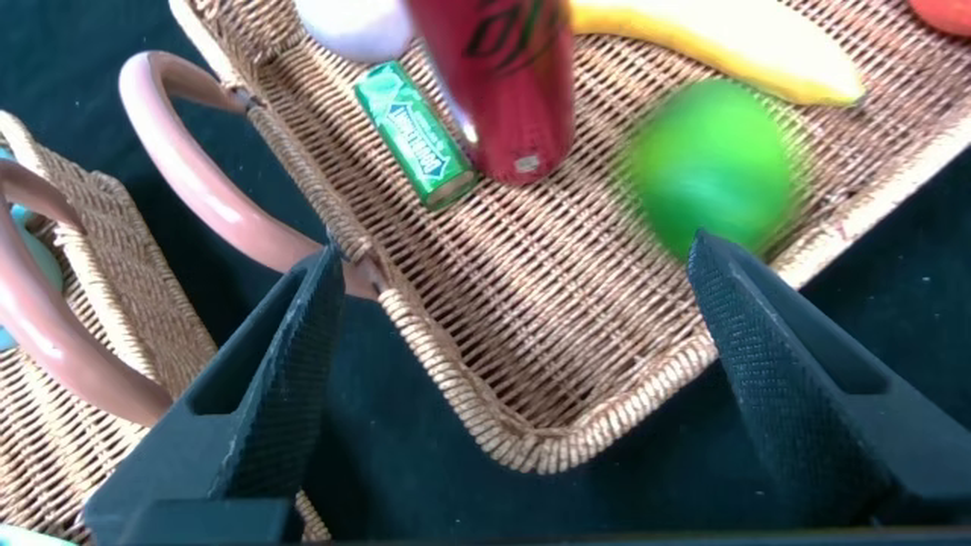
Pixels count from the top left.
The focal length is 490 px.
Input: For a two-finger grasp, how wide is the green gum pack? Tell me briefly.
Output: The breadth of the green gum pack is about 2.6cm.
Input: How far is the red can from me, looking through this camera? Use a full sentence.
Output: In this image, the depth of the red can is roughly 16.6cm.
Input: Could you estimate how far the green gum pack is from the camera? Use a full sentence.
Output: The distance between the camera and the green gum pack comes out to 22.9cm.
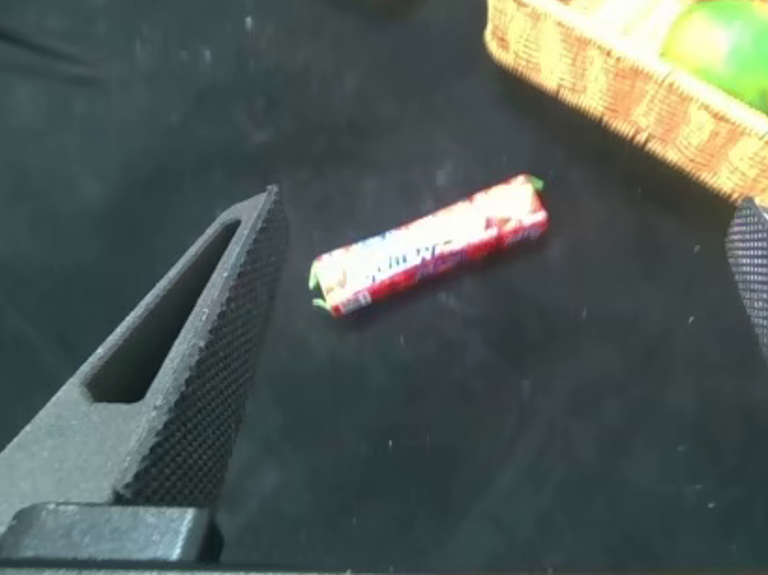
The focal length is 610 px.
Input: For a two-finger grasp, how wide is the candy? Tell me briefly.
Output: The breadth of the candy is about 3.1cm.
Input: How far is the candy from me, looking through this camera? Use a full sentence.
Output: In this image, the depth of the candy is roughly 32.4cm.
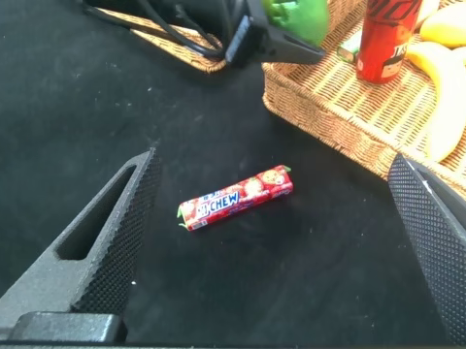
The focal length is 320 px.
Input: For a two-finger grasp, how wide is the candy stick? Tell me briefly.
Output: The breadth of the candy stick is about 2.9cm.
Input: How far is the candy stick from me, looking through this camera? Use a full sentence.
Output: In this image, the depth of the candy stick is roughly 34.8cm.
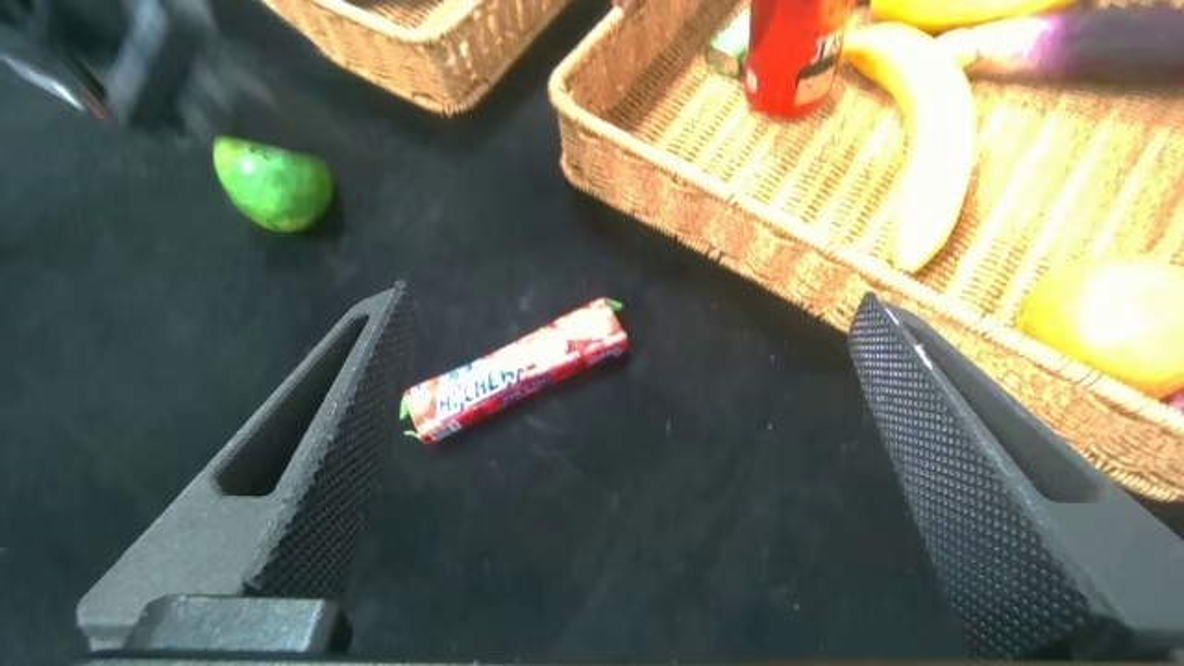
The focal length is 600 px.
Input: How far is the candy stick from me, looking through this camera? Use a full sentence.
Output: In this image, the depth of the candy stick is roughly 33.1cm.
